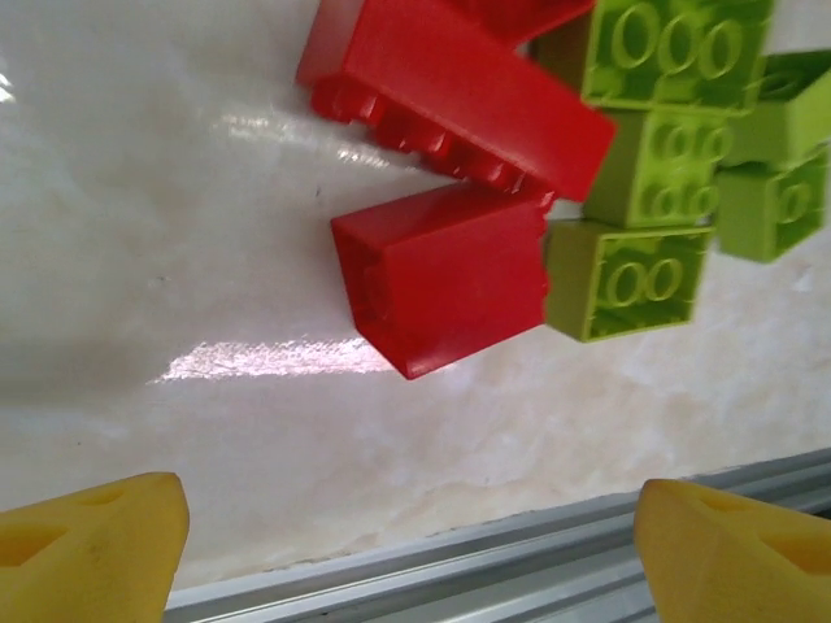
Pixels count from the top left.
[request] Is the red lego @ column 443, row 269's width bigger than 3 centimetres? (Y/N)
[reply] Y.
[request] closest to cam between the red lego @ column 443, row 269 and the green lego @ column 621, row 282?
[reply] The red lego.
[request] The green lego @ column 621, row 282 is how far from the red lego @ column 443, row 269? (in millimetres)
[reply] 72 millimetres.
